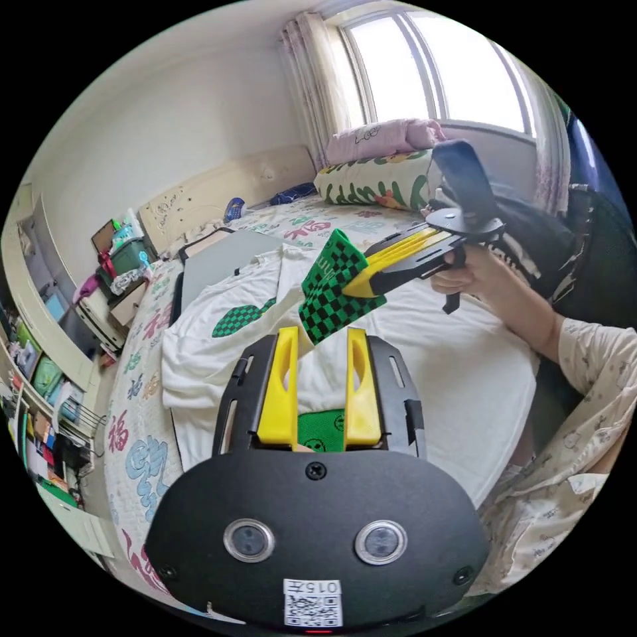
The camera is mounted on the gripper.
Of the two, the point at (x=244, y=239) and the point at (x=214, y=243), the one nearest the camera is the point at (x=244, y=239).
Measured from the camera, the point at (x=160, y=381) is 44cm away.
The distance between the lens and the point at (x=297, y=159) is 231cm.
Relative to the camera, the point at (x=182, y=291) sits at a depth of 87cm.
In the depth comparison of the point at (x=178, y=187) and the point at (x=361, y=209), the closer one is the point at (x=361, y=209).
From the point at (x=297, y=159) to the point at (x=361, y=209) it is 223cm.
